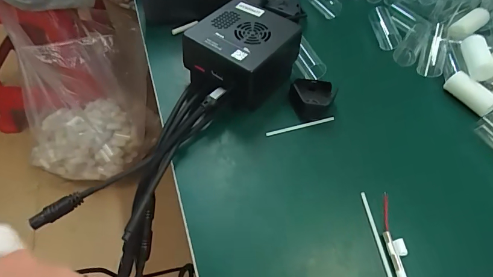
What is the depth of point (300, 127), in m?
0.280
